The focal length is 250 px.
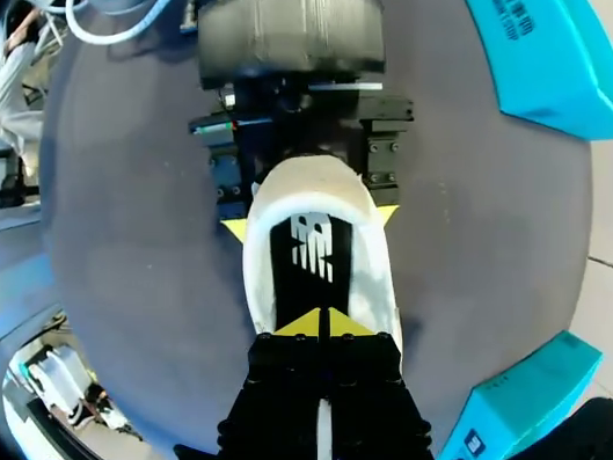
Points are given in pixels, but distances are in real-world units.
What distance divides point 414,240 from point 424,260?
0.99 inches

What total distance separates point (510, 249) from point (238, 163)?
31.2 cm

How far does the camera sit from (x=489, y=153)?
203mm

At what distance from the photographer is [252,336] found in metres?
0.230

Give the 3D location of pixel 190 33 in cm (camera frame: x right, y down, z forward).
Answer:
(-12.7, -20.2, 17.1)

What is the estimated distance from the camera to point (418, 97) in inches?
7.57

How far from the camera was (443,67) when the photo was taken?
0.608ft

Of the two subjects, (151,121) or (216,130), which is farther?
(151,121)

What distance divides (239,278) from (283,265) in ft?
0.208

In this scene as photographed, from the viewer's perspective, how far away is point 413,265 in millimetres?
221

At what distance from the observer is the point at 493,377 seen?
0.875 feet

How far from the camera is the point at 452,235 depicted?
21.8cm

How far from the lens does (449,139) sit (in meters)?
0.200

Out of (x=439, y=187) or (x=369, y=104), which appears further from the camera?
(x=439, y=187)

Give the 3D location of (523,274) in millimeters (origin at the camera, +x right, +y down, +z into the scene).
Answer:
(294, 65, 232)

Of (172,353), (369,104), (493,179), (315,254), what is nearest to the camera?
(369,104)

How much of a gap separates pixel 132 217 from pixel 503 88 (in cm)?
43.1

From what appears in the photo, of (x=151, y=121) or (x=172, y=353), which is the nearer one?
(x=151, y=121)

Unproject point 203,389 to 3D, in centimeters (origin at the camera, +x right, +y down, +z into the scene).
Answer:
(-13.7, 20.6, 24.5)

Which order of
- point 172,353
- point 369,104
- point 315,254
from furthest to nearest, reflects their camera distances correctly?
point 172,353 → point 315,254 → point 369,104

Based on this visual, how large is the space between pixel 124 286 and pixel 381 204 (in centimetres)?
27.9

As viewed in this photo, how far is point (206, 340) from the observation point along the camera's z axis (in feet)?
0.756
